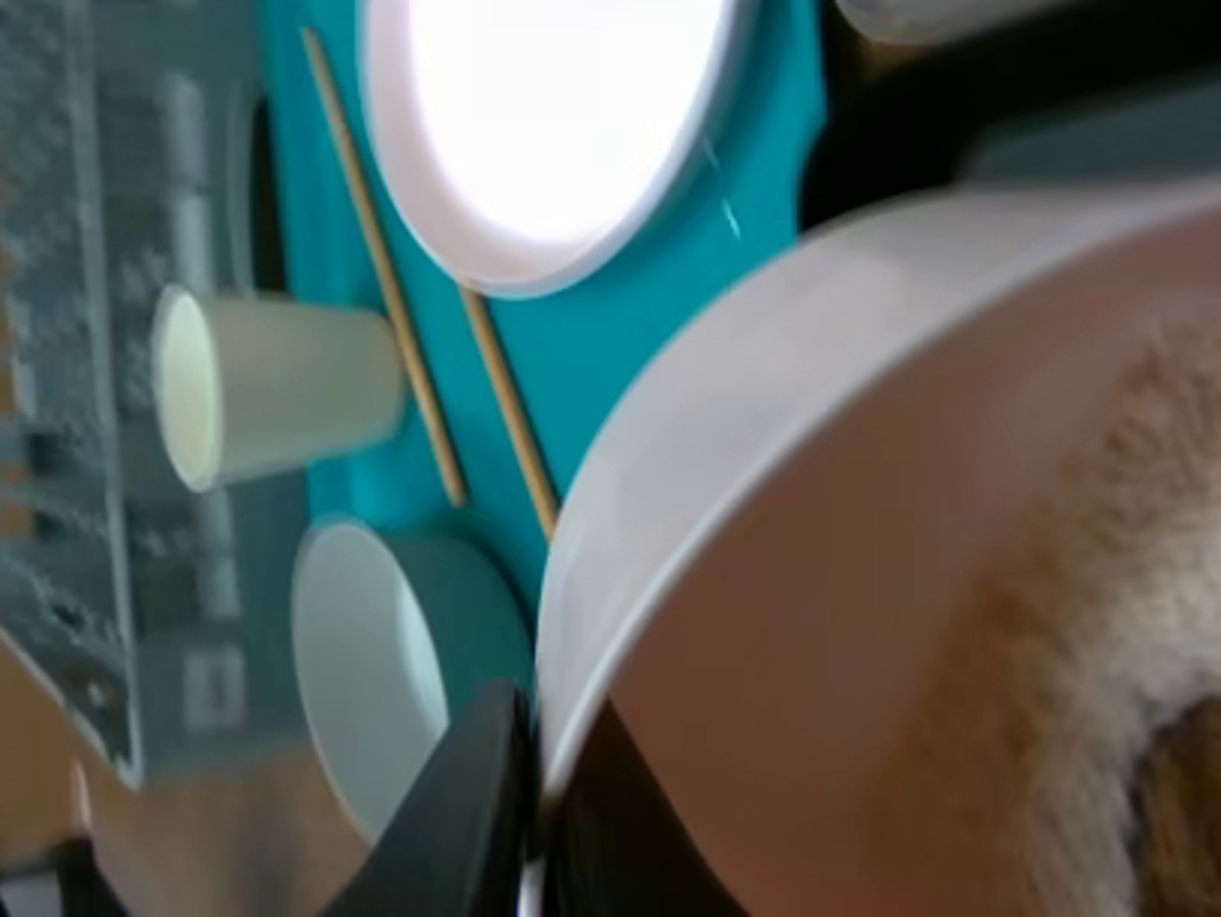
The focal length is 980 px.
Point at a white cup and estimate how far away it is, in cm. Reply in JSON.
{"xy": [275, 371], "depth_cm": 36.5}
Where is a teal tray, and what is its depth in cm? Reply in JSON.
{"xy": [587, 332], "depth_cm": 31.2}
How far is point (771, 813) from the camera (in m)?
0.112
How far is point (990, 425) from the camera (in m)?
0.110
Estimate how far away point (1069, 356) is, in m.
0.106
